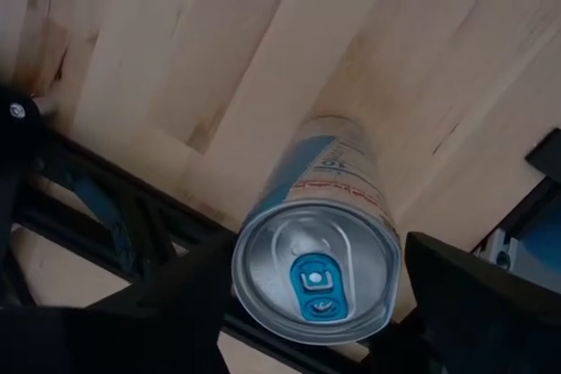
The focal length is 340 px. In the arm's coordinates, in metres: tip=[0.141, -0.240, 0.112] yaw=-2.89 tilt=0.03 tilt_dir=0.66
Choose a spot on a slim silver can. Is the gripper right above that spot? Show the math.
Slim silver can: at (317, 255)
Spot straight below the gripper: (327, 249)
Offset right in the image ≈ -0.004 m
Offset up in the image ≈ 0.004 m
Image right, in the arm's axes = (cos(yaw), sin(yaw)) = (cos(-2.89), sin(-2.89)) = (-0.969, -0.249)
Image up, in the arm's axes = (-sin(yaw), cos(yaw)) = (0.249, -0.969)
Move = offset right × image right + offset up × image up = -0.004 × (-0.969, -0.249) + 0.004 × (0.249, -0.969) = (0.005, -0.003) m
Goal = tip + move = (0.141, -0.240) + (0.005, -0.003) = (0.146, -0.243) m
Distance to move = √(0.005² + (-0.003)²) = 0.006 m
Lined up (within 0.02 m)? 0.006 < 0.02, so yes
